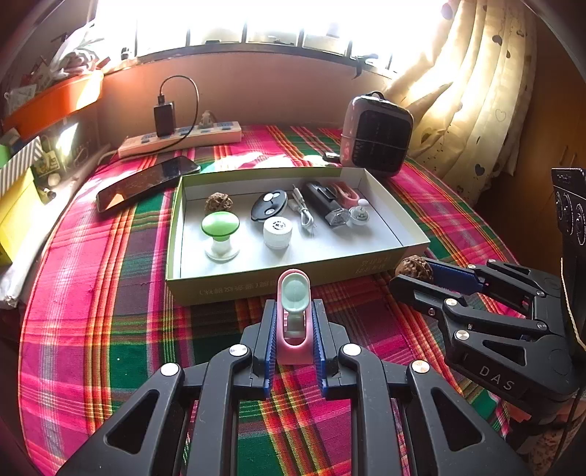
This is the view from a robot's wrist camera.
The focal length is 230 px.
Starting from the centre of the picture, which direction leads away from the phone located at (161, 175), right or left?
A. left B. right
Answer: B
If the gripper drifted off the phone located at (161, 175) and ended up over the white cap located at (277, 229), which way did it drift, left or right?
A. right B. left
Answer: A
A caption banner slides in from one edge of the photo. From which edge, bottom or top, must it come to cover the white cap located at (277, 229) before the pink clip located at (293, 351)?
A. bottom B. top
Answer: B
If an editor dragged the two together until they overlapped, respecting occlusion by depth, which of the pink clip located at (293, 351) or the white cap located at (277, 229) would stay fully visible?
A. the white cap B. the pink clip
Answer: B
